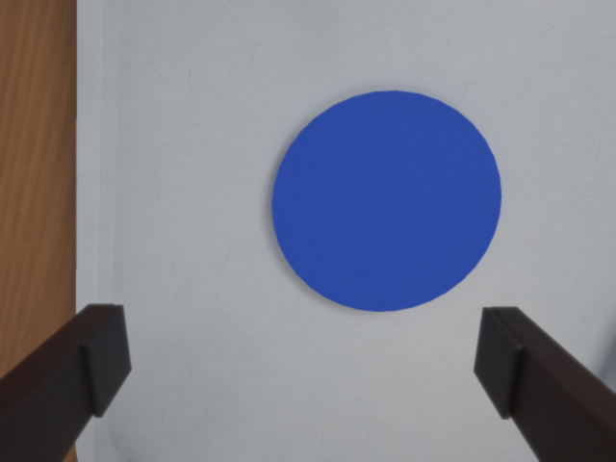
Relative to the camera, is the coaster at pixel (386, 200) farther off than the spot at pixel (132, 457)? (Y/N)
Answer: N
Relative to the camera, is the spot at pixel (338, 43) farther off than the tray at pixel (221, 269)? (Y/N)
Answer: N
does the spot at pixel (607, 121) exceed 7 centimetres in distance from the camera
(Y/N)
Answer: Y
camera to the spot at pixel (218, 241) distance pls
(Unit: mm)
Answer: 180 millimetres
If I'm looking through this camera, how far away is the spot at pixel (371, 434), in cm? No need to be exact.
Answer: 21 centimetres
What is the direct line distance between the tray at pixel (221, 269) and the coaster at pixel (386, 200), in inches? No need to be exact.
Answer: 3 inches
